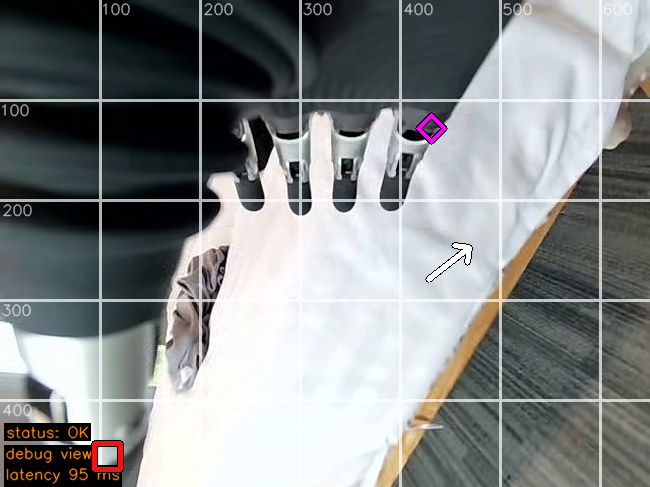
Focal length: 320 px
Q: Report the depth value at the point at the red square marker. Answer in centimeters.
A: 10.1
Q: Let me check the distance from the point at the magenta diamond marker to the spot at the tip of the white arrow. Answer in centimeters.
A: 25.5
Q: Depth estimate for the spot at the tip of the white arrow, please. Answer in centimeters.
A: 32.9
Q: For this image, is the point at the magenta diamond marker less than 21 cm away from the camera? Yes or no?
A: yes
